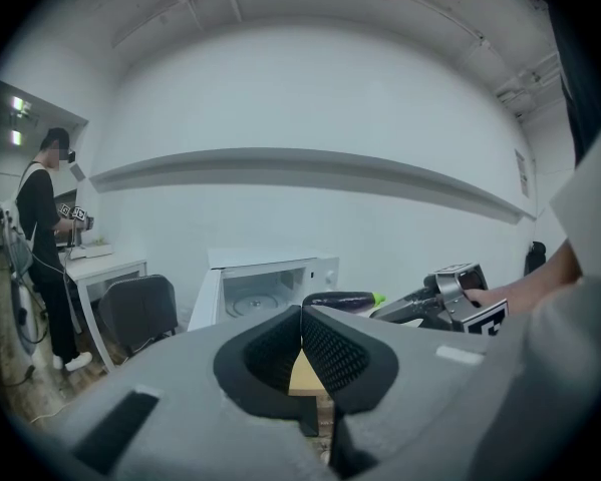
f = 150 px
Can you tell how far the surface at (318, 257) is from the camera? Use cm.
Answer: 56.4 cm
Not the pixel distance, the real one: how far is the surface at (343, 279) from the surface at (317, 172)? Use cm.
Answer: 64.3 cm
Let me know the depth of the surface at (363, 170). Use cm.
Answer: 81.0 cm
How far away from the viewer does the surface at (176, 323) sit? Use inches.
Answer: 28.6 in
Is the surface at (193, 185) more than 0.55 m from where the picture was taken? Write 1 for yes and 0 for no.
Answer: 1
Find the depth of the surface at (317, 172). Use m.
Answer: 0.812 m
